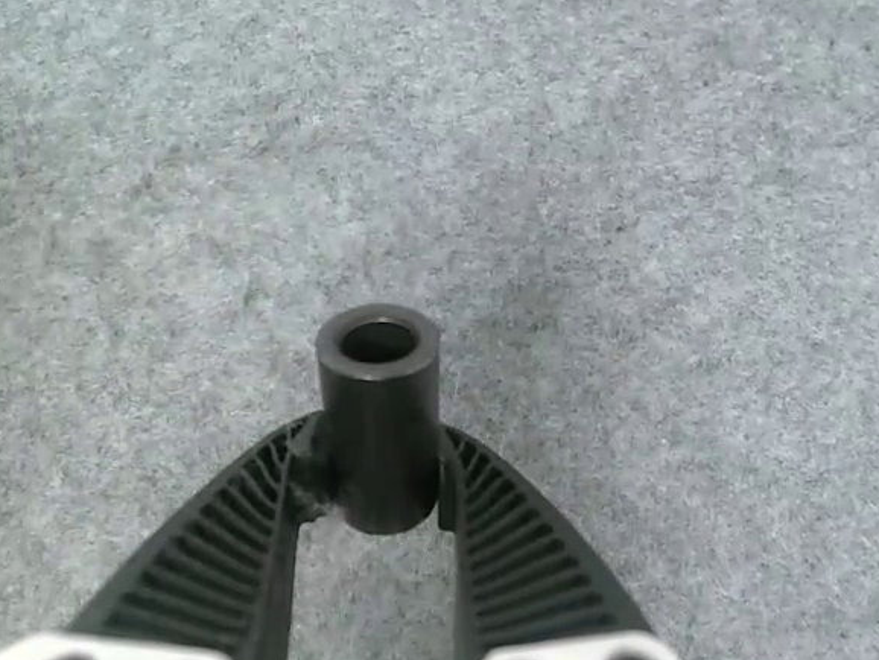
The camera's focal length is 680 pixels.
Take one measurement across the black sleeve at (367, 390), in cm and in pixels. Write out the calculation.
Actual size: about 4.2 cm
Edge pixels: (367, 304), (367, 533)
Size in pixels = 533 - 304 = 229 px
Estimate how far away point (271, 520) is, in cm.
10.3
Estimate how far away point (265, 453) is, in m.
0.117
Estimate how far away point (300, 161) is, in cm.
28.9
